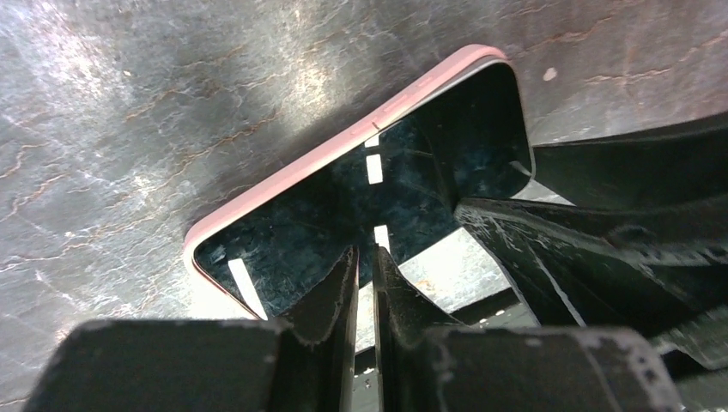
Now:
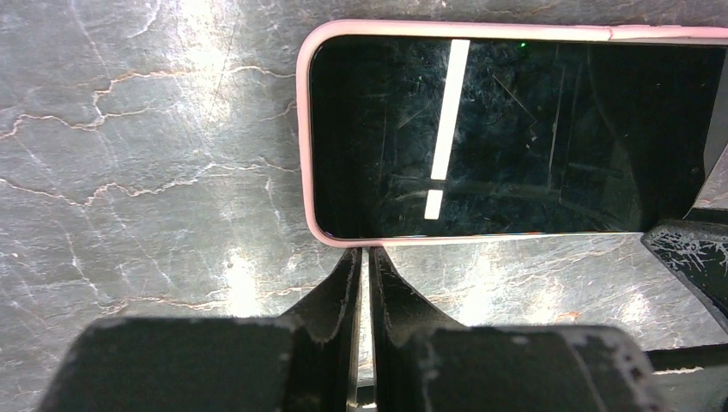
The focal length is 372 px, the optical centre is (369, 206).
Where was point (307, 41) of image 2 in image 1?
moved
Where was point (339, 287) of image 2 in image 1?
on the gripper
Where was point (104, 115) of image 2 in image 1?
out of view
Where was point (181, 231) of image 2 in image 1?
out of view
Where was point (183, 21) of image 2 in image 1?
out of view
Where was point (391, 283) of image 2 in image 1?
on the gripper
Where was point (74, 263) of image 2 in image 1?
out of view
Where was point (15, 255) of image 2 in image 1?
out of view
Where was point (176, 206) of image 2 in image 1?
out of view
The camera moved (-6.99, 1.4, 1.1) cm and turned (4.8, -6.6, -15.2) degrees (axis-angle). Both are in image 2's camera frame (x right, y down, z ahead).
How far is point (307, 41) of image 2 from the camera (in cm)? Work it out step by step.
Same point in image 1: it moved, so can't triangulate
Estimated depth ≈ 10.2 cm
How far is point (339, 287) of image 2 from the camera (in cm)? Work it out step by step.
Same point in image 1: it moves with the camera, so can't triangulate
Estimated depth ≈ 9.8 cm
